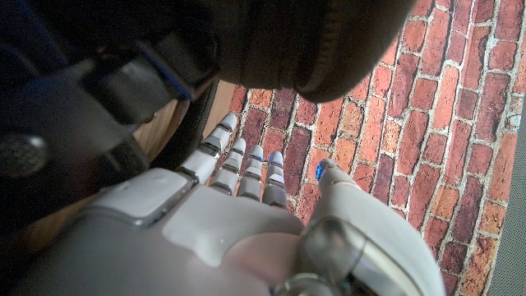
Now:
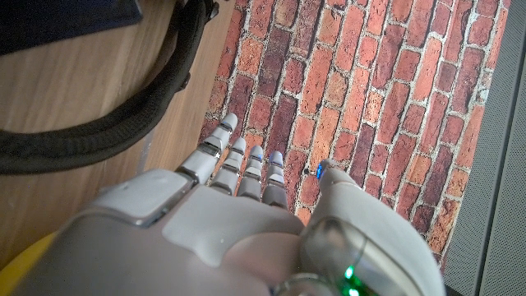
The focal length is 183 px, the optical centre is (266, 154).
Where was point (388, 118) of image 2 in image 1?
[407, 148]
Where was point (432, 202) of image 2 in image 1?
[464, 239]
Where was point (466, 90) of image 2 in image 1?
[492, 117]
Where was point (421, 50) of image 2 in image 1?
[438, 78]
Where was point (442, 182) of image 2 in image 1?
[474, 217]
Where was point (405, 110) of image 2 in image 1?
[425, 139]
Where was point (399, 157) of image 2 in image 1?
[422, 189]
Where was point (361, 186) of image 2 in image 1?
hidden
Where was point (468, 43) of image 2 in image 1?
[490, 69]
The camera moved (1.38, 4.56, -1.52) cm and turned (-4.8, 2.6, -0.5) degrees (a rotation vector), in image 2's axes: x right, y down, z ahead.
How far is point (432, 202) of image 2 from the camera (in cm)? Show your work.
Match in image 1: (464, 239)
Lens distortion: small, but non-square pixels can throw off triangulation
Depth by eye ≈ 61.8 cm
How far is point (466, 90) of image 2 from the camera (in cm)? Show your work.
Match in image 1: (492, 117)
Lens distortion: small, but non-square pixels can throw off triangulation
Depth by eye ≈ 59.6 cm
